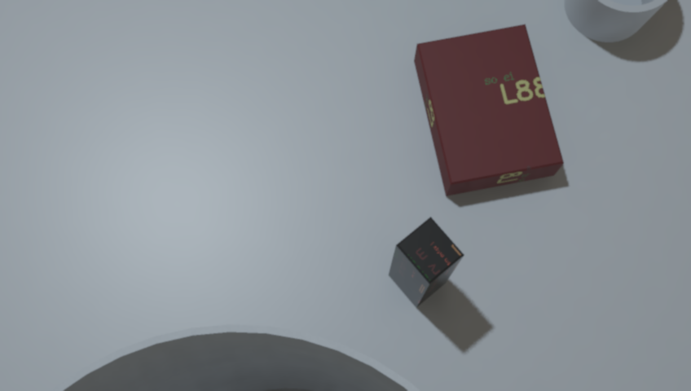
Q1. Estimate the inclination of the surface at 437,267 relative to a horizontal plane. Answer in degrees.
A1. 2 degrees.

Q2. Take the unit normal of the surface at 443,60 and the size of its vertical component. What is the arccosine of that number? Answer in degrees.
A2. 0 degrees.

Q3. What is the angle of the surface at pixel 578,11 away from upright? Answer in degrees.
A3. 5 degrees.

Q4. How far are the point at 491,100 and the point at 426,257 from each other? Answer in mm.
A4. 100 mm.

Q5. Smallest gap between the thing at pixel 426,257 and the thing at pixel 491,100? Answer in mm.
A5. 29 mm.

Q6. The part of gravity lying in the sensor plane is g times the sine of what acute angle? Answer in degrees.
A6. 15 degrees.

